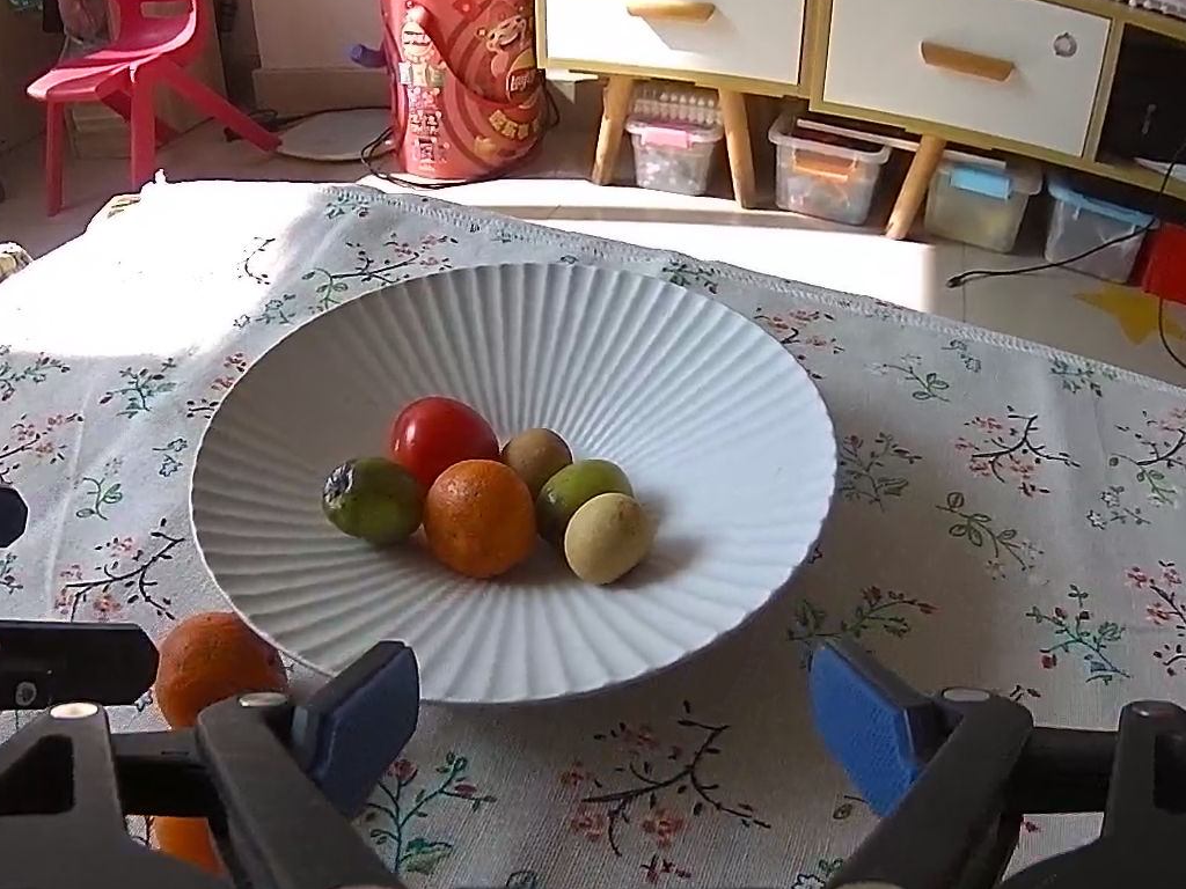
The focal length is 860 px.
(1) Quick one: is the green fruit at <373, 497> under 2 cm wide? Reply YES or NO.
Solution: NO
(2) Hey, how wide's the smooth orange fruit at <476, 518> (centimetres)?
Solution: 3.5 cm
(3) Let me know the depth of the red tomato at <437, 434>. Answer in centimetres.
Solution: 28.4 cm
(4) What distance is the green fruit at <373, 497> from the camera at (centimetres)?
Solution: 25.5 cm
